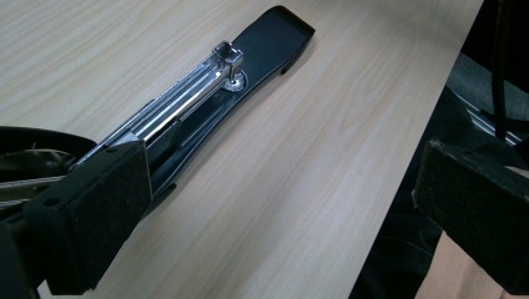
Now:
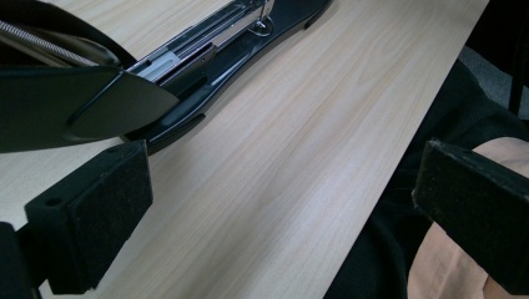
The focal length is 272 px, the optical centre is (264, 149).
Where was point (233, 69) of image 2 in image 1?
[204, 132]
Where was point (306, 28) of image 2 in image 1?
[283, 73]
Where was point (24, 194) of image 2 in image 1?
out of view
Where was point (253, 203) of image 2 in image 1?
[231, 281]
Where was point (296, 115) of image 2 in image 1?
[274, 173]
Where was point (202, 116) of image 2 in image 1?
[173, 186]
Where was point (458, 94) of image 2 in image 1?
[446, 126]
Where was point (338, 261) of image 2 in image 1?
out of view
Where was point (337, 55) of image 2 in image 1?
[317, 100]
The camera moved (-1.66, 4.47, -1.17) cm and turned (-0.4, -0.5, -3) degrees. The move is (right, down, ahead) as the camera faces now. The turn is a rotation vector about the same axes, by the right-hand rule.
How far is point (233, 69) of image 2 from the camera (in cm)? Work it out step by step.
Match in image 1: (204, 132)
Lens distortion: small
Corrected for the turn = (204, 132) rotated by (0.4, 0.5, 3) degrees = (207, 127)
Parallax in y = 127 − 69 = 58 px
Pixels from centre = 127 − 149 = -22 px
Depth = (focal length × move down − pixels from centre × move ahead) ÷ parallax = (272 × 4.47 − (-22) × (-1.17)) ÷ 58 = (1215.84 − 25.74) ÷ 58 = 1190.1 ÷ 58 = 20.5 cm
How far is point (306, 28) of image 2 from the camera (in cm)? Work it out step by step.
Match in image 1: (283, 73)
Lens distortion: small
Corrected for the turn = (283, 73) rotated by (0.4, 0.5, 3) degrees = (289, 72)
Parallax in y = 72 − 28 = 44 px
Pixels from centre = 72 − 149 = -77 px
Depth = (focal length × move down − pixels from centre × move ahead) ÷ parallax = (272 × 4.47 − (-77) × (-1.17)) ÷ 44 = (1215.84 − 90.09) ÷ 44 = 1125.75 ÷ 44 = 25.6 cm
